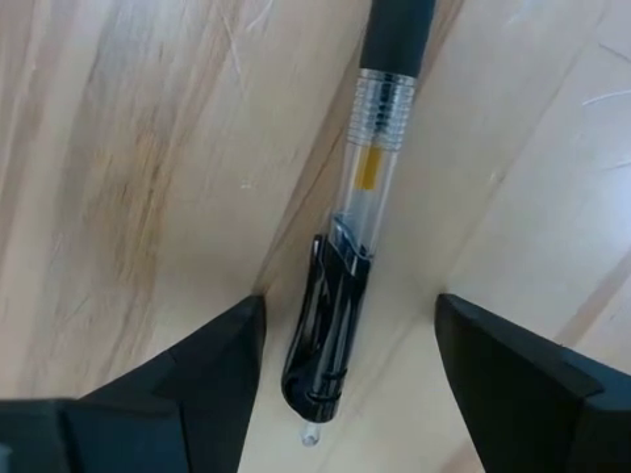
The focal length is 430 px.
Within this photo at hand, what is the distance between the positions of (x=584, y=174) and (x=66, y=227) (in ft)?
0.376

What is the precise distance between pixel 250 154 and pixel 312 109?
16mm

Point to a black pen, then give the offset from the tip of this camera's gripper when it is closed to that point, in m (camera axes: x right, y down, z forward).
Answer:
[349,250], offset (-0.001, -0.017, -0.019)

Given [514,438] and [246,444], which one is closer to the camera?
[514,438]

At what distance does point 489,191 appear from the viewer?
0.307 feet

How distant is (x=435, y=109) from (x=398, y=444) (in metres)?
0.093

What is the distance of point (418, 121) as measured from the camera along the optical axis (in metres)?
0.085

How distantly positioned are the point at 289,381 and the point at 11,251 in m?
0.072

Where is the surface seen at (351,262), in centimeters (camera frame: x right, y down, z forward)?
(0.8, 0.5, 9.1)

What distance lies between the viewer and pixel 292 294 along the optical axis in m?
0.102

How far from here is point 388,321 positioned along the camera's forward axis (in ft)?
0.346

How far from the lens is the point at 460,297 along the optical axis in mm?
103

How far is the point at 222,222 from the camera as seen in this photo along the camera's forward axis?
0.095 meters

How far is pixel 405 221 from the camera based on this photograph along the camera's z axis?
0.094 m

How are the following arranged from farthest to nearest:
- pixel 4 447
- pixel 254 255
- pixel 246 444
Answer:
pixel 246 444
pixel 254 255
pixel 4 447

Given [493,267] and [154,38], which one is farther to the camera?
[493,267]

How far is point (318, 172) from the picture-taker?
3.56 inches

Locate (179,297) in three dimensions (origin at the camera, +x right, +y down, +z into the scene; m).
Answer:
(-0.033, 0.015, 0.102)
